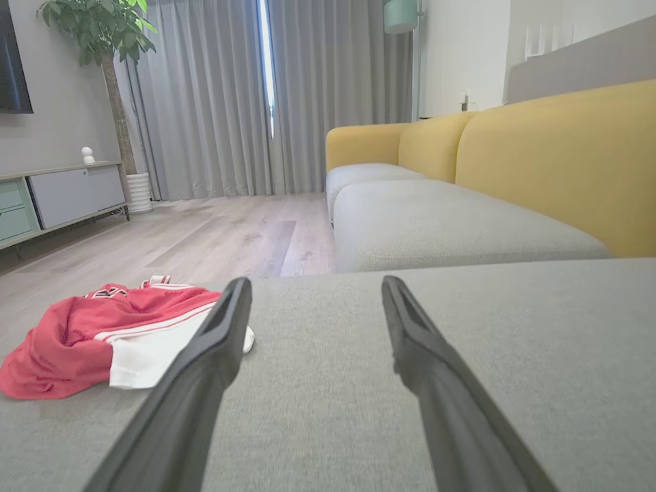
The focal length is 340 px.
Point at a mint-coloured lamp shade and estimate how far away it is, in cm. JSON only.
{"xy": [406, 18], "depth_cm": 276.4}
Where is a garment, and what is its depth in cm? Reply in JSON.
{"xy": [109, 335], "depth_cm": 30.0}
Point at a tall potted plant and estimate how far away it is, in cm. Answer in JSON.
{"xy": [106, 24], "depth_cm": 250.3}
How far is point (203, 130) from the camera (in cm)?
356.7
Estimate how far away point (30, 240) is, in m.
2.355
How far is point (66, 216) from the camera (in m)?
2.095
